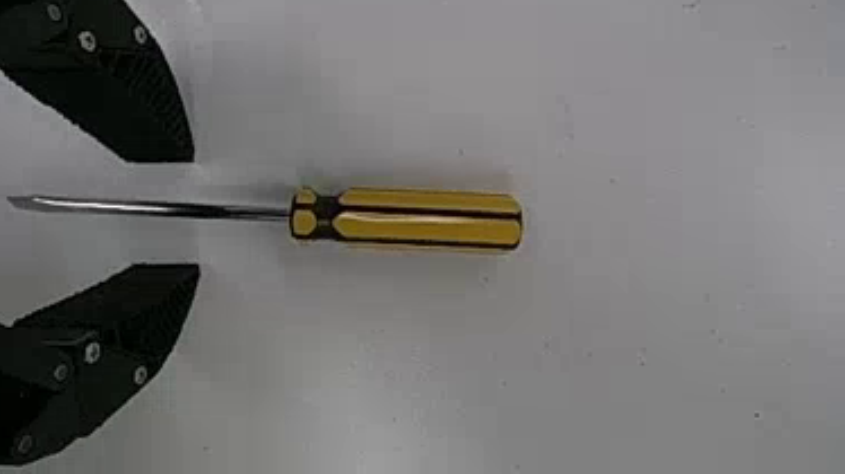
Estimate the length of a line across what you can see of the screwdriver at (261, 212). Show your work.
Physical span: about 18.4 cm
Edge pixels: (12, 202), (522, 224)
Span in pixels = sqrt((522 - 12)^2 + (224 - 202)^2) = 510 px
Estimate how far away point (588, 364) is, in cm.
18.4
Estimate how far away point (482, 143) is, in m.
0.177
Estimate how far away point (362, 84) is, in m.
0.175
